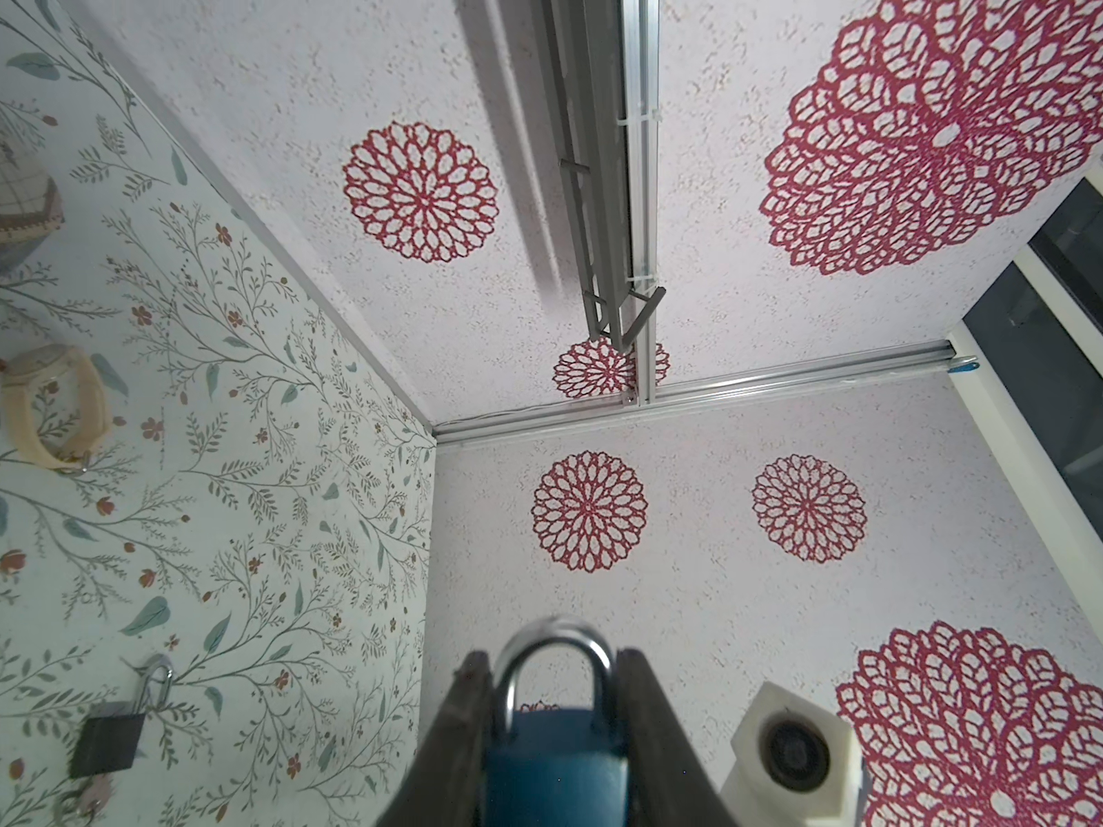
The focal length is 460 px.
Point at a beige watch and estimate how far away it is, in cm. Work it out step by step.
Pixel: (52, 360)
Opposite edges: (43, 347), (65, 470)
Size in the image = sqrt((65 - 43)^2 + (470 - 347)^2) = 125 px
True size: about 7.2 cm
Depth = focal length * true size / size in the image = 460 * 7.2 / 125 = 26.5 cm
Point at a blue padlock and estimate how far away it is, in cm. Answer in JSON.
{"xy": [558, 753], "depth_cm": 6.6}
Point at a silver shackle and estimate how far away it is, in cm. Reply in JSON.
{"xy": [590, 644], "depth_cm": 8.7}
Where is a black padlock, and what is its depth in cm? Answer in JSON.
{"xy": [107, 742], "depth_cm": 28.4}
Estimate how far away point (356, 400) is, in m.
0.63
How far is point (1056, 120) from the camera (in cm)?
48.1
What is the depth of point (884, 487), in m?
0.74
